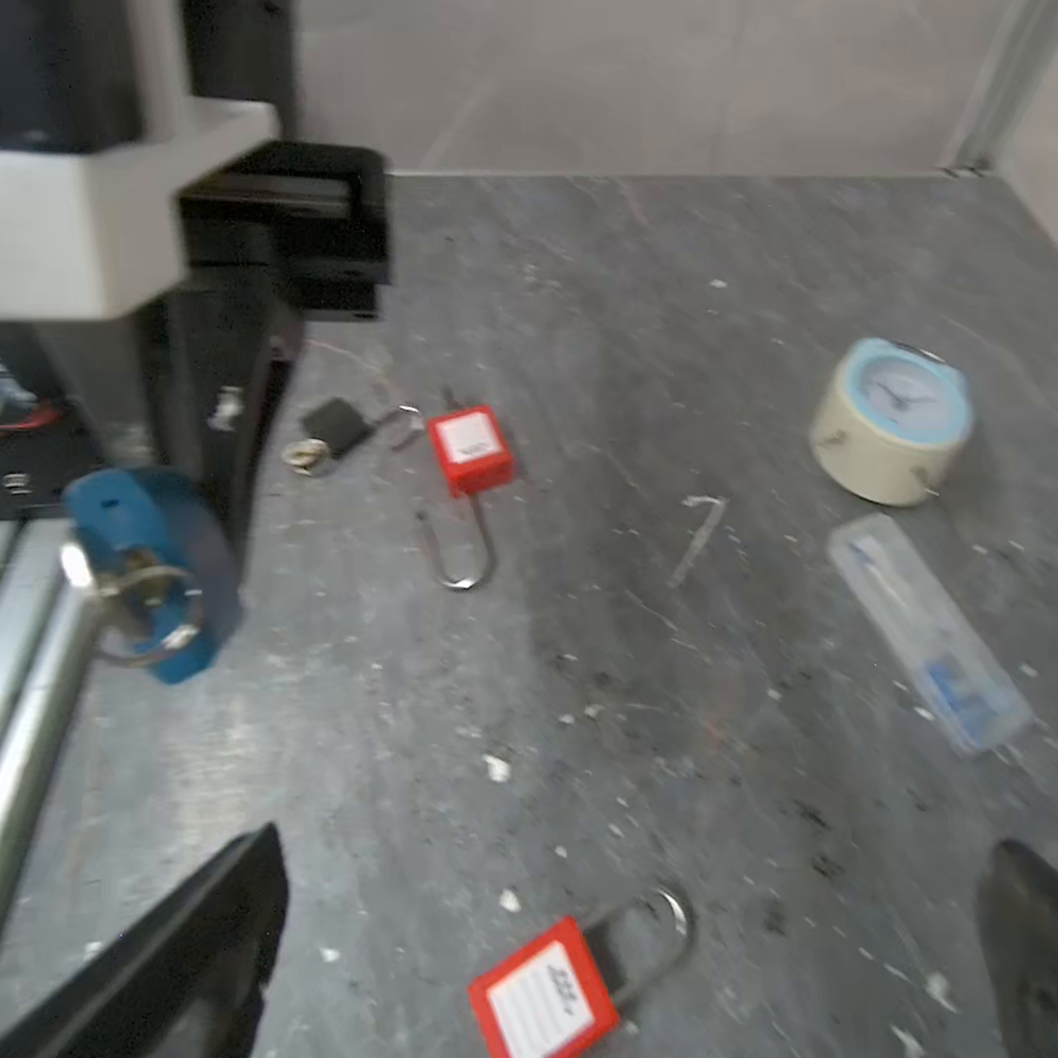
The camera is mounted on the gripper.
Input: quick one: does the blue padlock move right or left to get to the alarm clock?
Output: Right.
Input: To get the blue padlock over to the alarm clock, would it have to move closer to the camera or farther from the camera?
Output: Farther.
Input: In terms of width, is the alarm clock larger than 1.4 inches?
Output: Yes.
